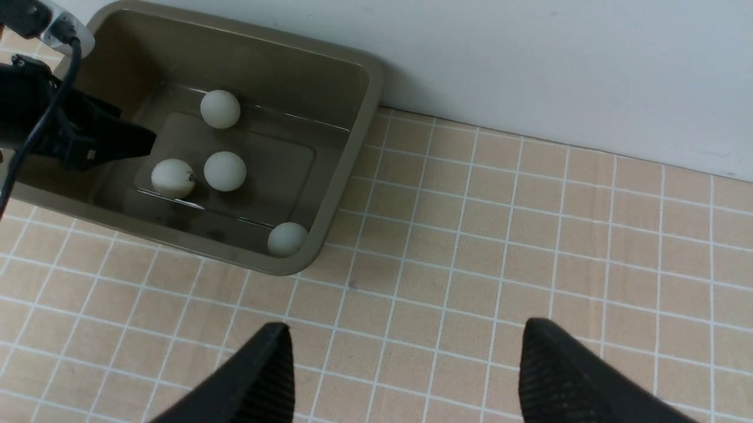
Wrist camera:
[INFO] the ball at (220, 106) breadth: 4 centimeters
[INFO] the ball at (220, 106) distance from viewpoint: 56 centimeters
